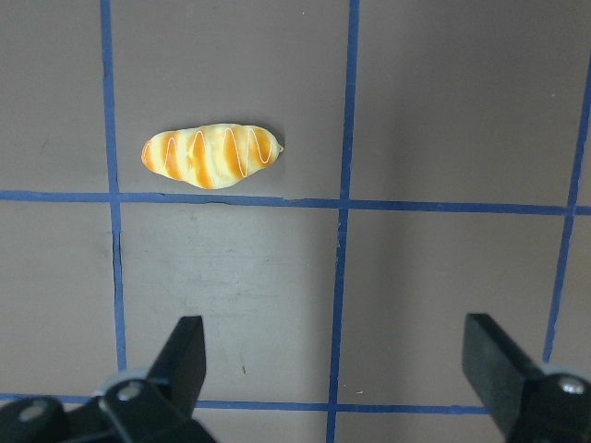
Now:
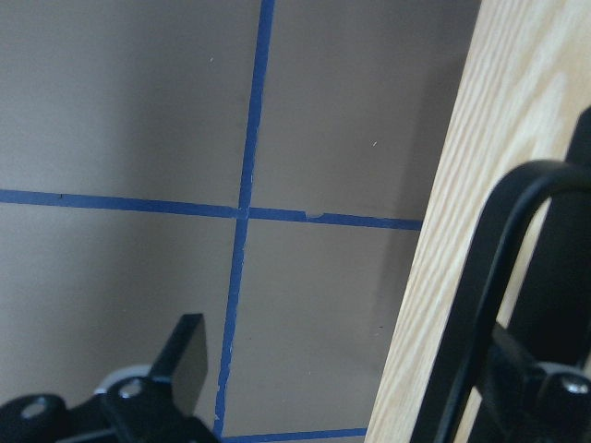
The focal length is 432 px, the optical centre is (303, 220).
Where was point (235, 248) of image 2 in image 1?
[563, 240]
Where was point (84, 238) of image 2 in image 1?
[453, 235]
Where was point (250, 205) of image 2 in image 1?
[576, 204]
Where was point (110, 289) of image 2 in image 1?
[467, 274]
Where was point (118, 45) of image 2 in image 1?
[488, 93]
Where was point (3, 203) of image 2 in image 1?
[402, 211]
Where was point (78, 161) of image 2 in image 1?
[454, 178]
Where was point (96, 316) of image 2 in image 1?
[455, 296]
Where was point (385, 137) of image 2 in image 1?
out of view
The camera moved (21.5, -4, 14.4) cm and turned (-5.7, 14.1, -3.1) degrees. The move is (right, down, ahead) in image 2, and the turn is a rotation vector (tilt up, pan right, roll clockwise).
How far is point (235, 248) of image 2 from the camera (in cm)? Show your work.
Same point in image 1: (563, 240)
Lens distortion: small
Without the rotation = (563, 240) rotated by (5.7, -14.1, 3.1) degrees = (434, 207)
Disparity in x = 434 − 235 = 199 px
Pixels from centre = 434 − 303 = 131 px
Depth = (focal length × move right − pixels from centre × move ahead) / disparity = (432 × 21.5 − 131 × 14.4) / 199 = (9288 − 1886.4) / 199 = 7401.6 / 199 = 37.2 cm
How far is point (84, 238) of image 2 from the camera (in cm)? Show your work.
Same point in image 1: (453, 235)
Lens distortion: small
Without the rotation = (453, 235) rotated by (5.7, -14.1, 3.1) degrees = (341, 197)
Disparity in x = 341 − 84 = 257 px
Pixels from centre = 341 − 303 = 38 px
Depth = (focal length × move right − pixels from centre × move ahead) / disparity = (432 × 21.5 − 38 × 14.4) / 257 = (9288 − 547.2) / 257 = 8740.8 / 257 = 34.0 cm
